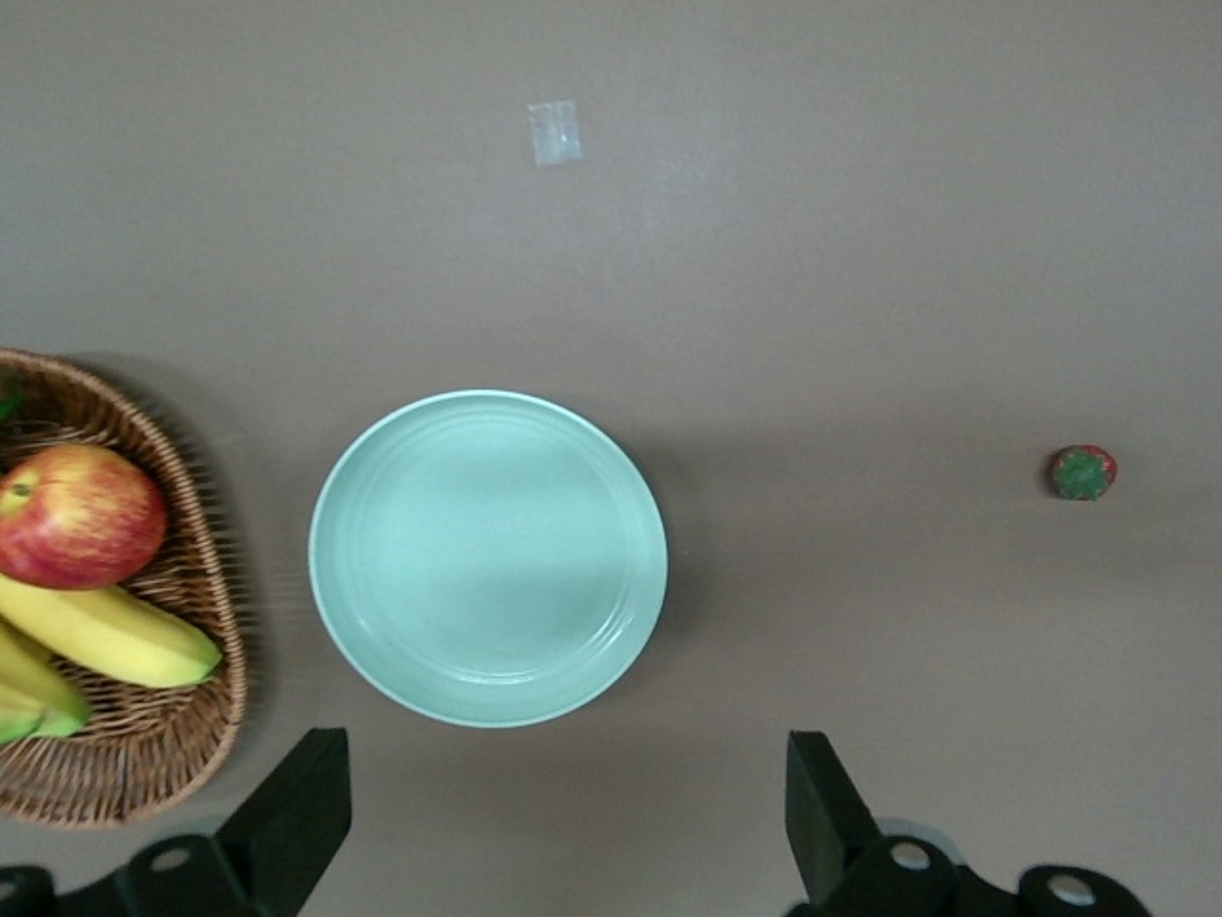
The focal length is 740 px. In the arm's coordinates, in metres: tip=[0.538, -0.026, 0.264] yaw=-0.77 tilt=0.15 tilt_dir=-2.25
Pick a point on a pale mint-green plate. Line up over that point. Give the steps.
Pale mint-green plate: pixel (489, 539)
Going straight down, the gripper lands at: (592, 467)
Gap right in the image ≈ -0.061 m
Gap up in the image ≈ -0.042 m
Image right, in the arm's axes = (cos(yaw), sin(yaw)) = (cos(-0.77), sin(-0.77)) = (0.718, -0.696)
Image up, in the arm's axes = (-sin(yaw), cos(yaw)) = (0.696, 0.718)
Move = gap right * image right + gap up * image up = -0.061 * (0.718, -0.696) + (-0.042) * (0.696, 0.718) = (-0.073, 0.012) m
Target = tip + move = (0.538, -0.026) + (-0.073, 0.012) = (0.465, -0.014) m
Length of the move = sqrt((-0.073)^2 + 0.012^2) = 0.074 m
Lined up to begin with (within 0.02 m)? 0.074 >= 0.02, so no
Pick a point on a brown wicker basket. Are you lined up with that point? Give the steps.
Brown wicker basket: pixel (149, 746)
Going straight down, the gripper lands at: (592, 467)
Gap right in the image ≈ -0.272 m
Gap up in the image ≈ -0.165 m
Image right, in the arm's axes = (cos(yaw), sin(yaw)) = (cos(-0.77), sin(-0.77)) = (0.718, -0.696)
Image up, in the arm's axes = (-sin(yaw), cos(yaw)) = (0.696, 0.718)
Move = gap right * image right + gap up * image up = -0.272 * (0.718, -0.696) + (-0.165) * (0.696, 0.718) = (-0.310, 0.071) m
Target = tip + move = (0.538, -0.026) + (-0.310, 0.071) = (0.228, 0.045) m
Length of the move = sqrt((-0.310)^2 + 0.071^2) = 0.318 m
Lined up (within 0.02 m)? 0.318 >= 0.02, so no
